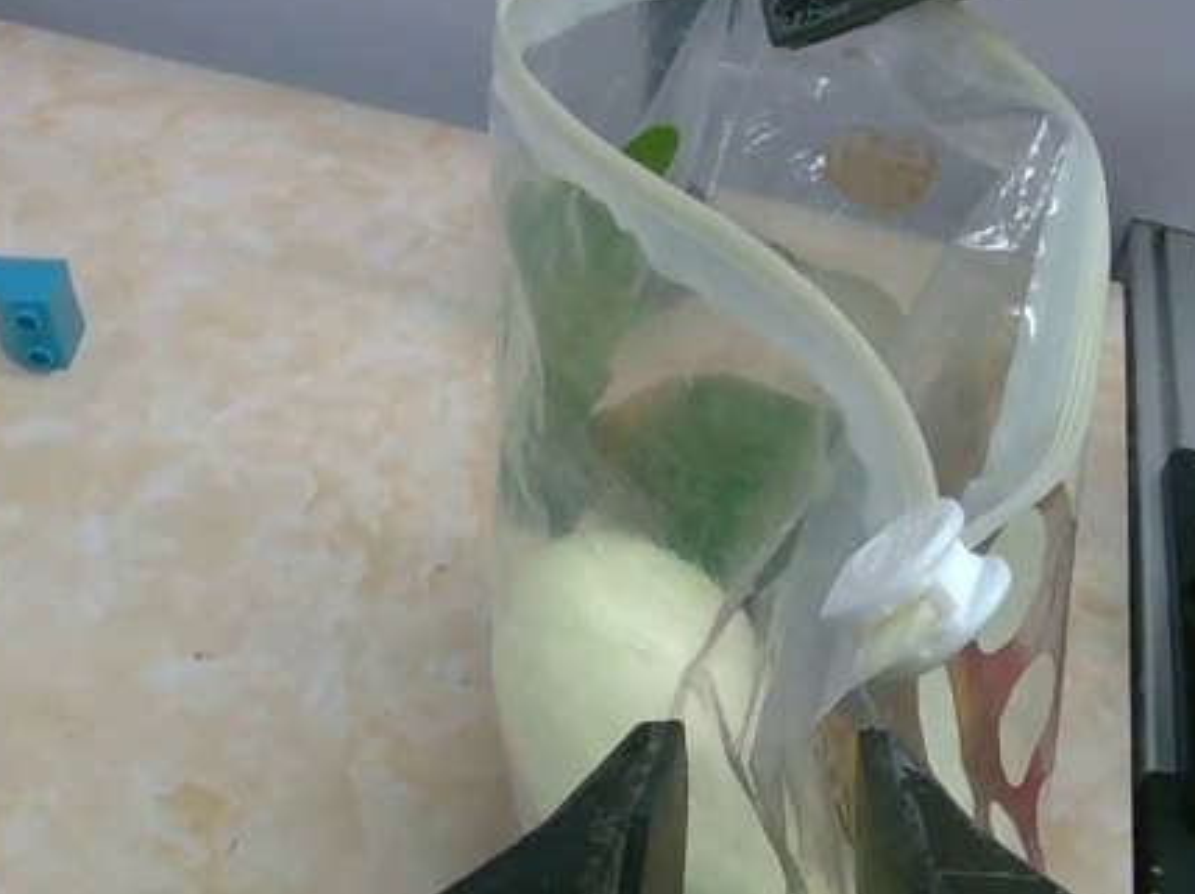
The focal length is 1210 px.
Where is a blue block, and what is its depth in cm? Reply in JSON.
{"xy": [23, 282], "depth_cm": 45.1}
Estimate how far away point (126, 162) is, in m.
0.575
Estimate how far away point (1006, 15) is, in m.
0.616
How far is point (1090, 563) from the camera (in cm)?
47.7
